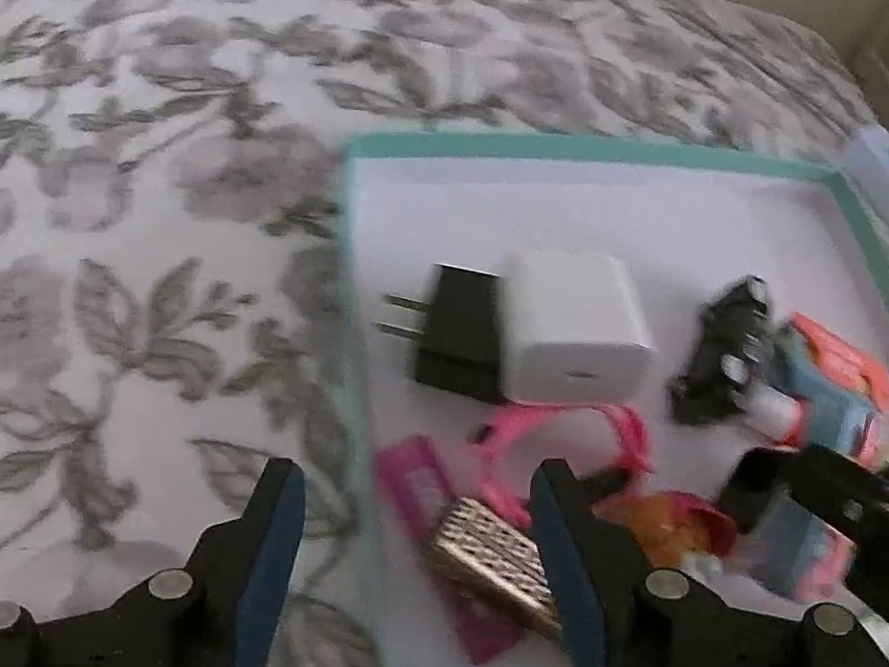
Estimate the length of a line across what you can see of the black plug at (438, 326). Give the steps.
True size ~ 4.1 cm
Endpoints: (436, 272), (442, 389)
Size in pixels = sqrt((442 - 436)**2 + (389 - 272)**2) = 117 px
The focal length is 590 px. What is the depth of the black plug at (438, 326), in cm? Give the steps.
Distance = focal length * true size / size in pixels = 590 * 4.1 / 117 = 20.7 cm
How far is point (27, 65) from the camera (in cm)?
28.6
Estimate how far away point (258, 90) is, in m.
0.283
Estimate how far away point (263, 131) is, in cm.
27.1
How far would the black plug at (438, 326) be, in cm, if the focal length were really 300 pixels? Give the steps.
Distance = focal length * true size / size in pixels = 300 * 4.1 / 117 = 10.5 cm
